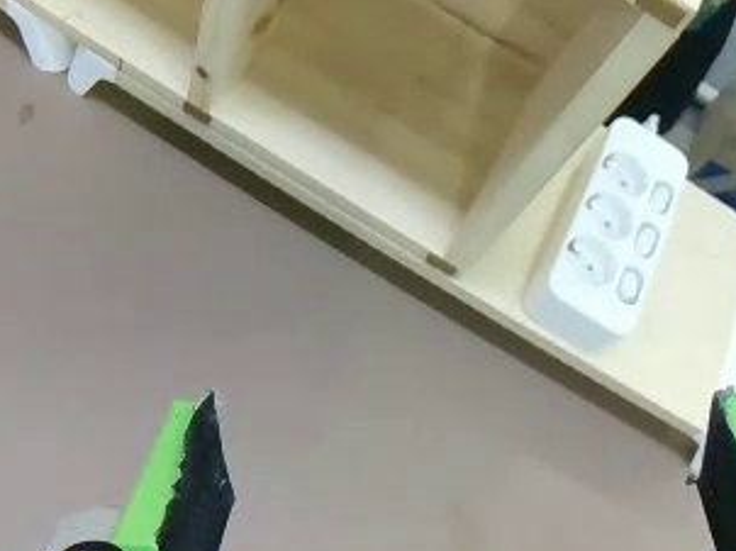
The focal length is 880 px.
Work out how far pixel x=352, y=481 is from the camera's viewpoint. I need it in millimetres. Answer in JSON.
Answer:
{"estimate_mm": 570}
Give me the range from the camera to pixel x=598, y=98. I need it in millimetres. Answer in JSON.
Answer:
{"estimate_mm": 397}
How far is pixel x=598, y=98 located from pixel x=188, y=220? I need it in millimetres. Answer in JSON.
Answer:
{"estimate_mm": 318}
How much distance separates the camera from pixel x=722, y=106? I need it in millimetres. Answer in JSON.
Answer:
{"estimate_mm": 2026}
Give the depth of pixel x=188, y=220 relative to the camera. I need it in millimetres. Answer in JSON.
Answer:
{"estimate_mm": 609}
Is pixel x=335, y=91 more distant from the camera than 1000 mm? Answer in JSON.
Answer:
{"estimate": false}
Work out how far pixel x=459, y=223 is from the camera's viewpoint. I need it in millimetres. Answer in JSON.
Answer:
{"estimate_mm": 589}
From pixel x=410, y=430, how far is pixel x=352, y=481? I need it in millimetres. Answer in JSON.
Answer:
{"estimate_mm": 55}
